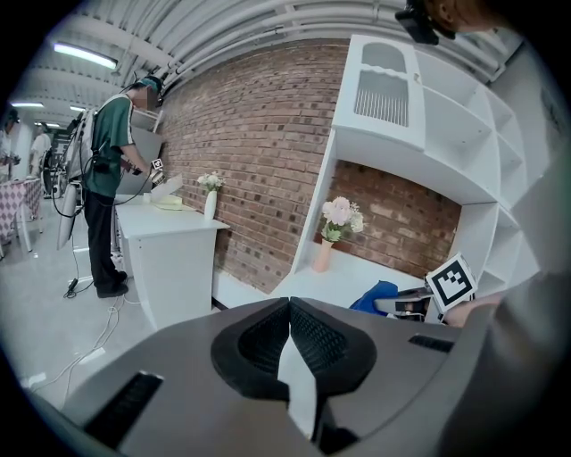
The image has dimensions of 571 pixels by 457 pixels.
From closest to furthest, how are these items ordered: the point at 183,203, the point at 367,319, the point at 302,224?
the point at 367,319 < the point at 302,224 < the point at 183,203

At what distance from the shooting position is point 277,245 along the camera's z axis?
0.803 meters

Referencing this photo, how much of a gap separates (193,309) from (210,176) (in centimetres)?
92.7

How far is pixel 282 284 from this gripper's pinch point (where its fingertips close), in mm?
295

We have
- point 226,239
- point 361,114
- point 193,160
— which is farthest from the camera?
point 193,160

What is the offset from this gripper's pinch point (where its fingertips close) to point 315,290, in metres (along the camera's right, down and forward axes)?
(0.075, 0.132, 0.284)

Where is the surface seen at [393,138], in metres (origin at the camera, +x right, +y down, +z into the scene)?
(0.311, -0.271, 0.293)

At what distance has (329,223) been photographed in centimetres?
44.5

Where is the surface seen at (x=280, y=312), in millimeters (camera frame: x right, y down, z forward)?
(-6, 63, 94)

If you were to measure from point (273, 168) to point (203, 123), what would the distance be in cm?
94.8

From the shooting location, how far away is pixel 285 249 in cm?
78.7

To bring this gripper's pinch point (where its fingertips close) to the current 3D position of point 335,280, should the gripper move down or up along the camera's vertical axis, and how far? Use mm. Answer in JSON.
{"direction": "down", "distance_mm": 140}

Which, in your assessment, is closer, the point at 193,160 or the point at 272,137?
the point at 272,137

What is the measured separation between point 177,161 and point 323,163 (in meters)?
1.570

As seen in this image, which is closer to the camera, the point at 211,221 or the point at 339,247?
the point at 339,247

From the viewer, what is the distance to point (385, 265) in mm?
609

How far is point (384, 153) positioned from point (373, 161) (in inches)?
3.60

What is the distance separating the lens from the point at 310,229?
1.579ft

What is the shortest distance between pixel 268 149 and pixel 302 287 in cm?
78.5

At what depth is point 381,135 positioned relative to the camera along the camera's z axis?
1.004 feet

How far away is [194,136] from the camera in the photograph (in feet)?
3.242

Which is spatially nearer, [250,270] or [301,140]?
[301,140]

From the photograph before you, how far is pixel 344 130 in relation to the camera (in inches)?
13.96

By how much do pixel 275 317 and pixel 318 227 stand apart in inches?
25.65

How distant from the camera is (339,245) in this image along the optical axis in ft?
2.244

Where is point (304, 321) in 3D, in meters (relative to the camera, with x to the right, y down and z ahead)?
(0.011, 0.064, 0.084)

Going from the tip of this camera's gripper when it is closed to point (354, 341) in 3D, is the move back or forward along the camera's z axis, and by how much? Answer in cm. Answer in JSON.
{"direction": "back", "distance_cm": 6.1}
